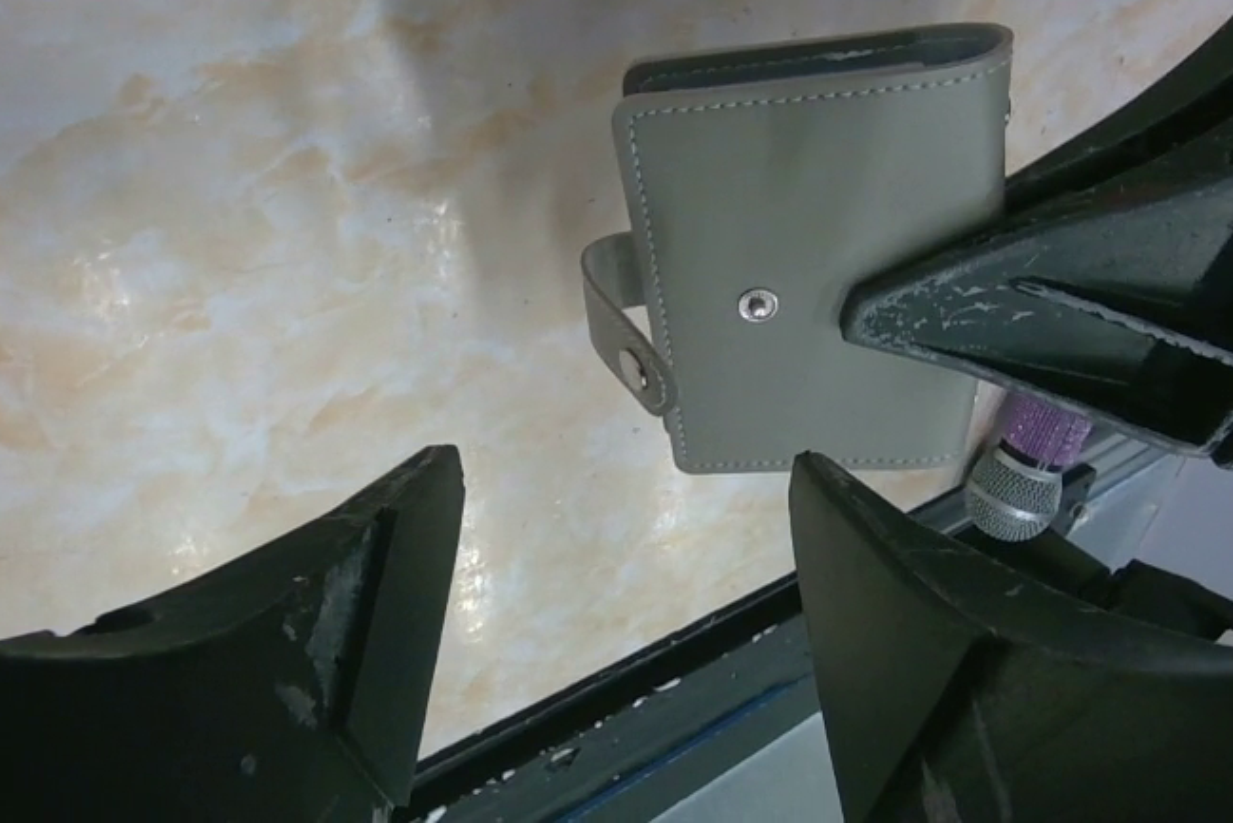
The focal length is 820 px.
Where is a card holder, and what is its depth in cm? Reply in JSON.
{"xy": [810, 153], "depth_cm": 15.9}
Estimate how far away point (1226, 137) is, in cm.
14.9
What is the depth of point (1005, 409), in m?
0.475
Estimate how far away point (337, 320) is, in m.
0.215
